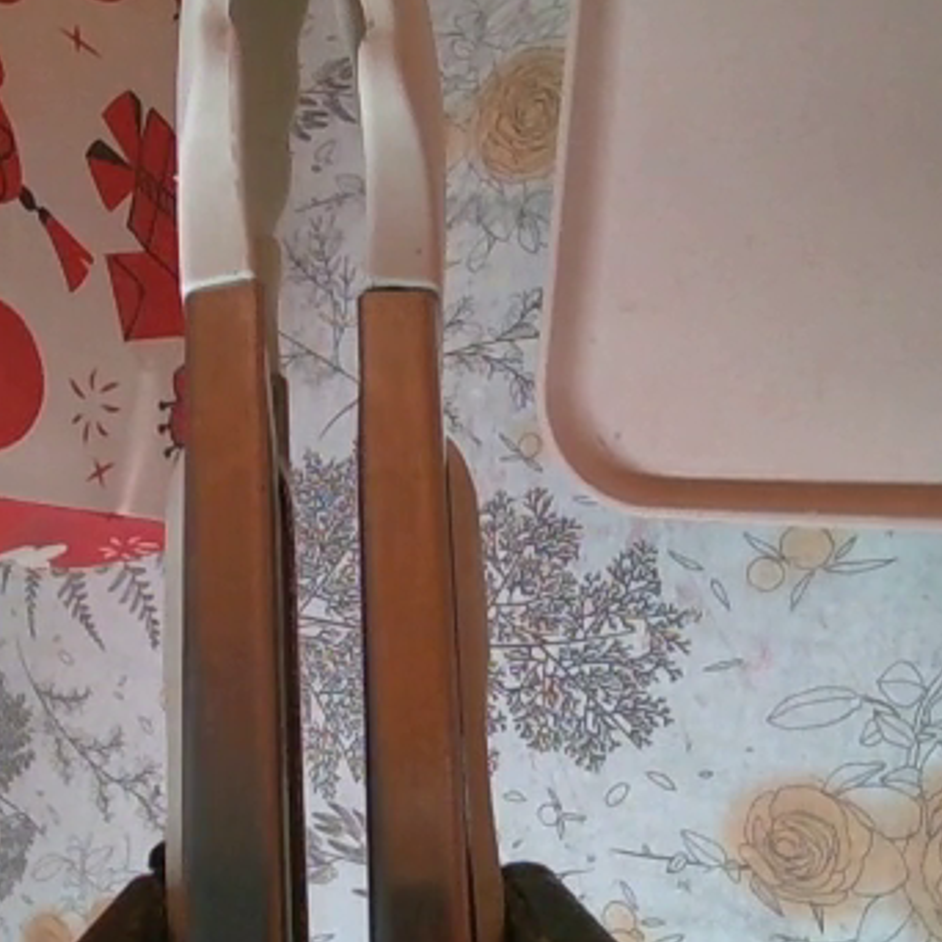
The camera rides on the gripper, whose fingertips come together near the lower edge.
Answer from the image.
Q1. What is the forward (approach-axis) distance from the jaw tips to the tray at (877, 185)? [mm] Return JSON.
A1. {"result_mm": 177}

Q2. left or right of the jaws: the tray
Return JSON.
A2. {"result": "right"}

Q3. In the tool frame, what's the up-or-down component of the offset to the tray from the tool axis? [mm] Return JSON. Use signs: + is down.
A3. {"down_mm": -40}

